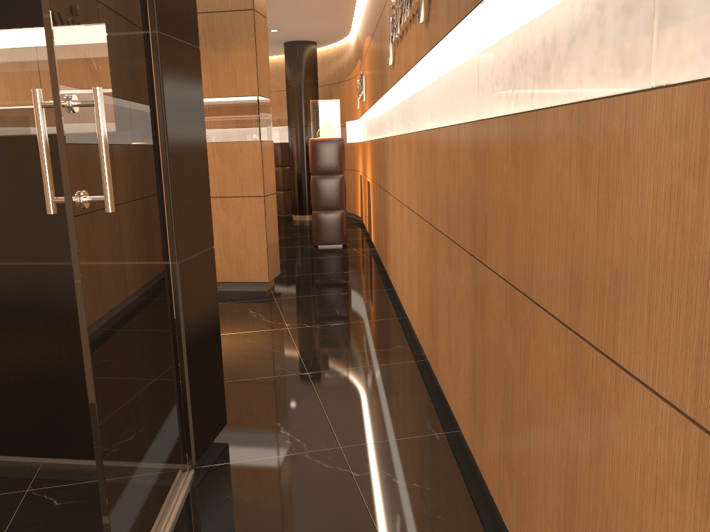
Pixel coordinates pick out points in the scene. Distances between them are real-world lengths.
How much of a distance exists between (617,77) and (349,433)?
7.31 feet

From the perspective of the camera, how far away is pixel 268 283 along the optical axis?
6121mm

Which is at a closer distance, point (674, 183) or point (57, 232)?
point (674, 183)

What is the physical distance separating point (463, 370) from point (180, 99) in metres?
1.63

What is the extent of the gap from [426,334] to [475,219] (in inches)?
57.8

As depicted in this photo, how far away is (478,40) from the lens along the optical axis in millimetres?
2209

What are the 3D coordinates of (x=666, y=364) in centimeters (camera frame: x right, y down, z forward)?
(52, 16, 102)

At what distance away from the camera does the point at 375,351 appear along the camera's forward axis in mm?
4168

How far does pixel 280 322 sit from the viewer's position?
4.94m

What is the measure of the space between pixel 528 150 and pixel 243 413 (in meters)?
2.19

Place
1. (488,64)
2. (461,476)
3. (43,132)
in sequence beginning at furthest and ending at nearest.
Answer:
(461,476) > (488,64) > (43,132)

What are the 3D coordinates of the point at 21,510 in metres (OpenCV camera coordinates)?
(-1.31, 0.96, 2.41)

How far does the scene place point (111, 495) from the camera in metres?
1.73

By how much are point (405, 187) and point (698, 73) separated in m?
3.58

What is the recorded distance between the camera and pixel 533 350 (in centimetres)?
171

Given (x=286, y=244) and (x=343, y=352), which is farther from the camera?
(x=286, y=244)

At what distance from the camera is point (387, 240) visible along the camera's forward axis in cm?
610

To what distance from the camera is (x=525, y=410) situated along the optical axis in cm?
179

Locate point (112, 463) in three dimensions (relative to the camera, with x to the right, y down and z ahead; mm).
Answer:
(-689, 561, 1748)

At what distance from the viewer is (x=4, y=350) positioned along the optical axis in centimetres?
264

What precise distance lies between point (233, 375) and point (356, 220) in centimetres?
801

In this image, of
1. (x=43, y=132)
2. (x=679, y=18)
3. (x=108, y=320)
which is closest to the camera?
(x=679, y=18)

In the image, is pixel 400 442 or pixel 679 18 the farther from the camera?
pixel 400 442
